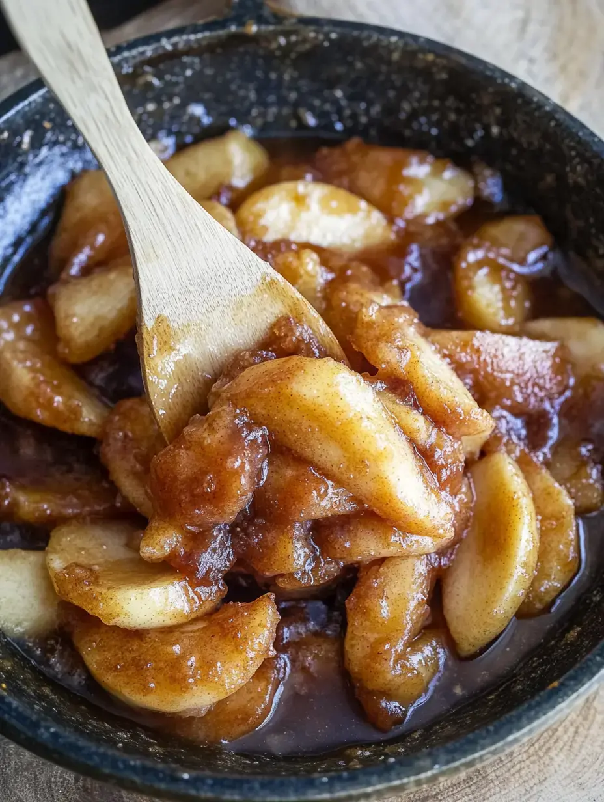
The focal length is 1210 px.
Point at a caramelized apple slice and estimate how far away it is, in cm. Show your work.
Pixel: (342, 437)
Edges: (254, 365), (450, 524)
Span in the image = √((450 - 254)² + (524 - 365)²) = 252 px
Real span ≈ 6.5 cm
Distance from the camera = focal length × real span / span in the image = 1210 × 6.5 / 252 = 31.2 cm
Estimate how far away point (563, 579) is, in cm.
35.3
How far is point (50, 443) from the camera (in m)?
0.382
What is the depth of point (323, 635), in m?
0.348
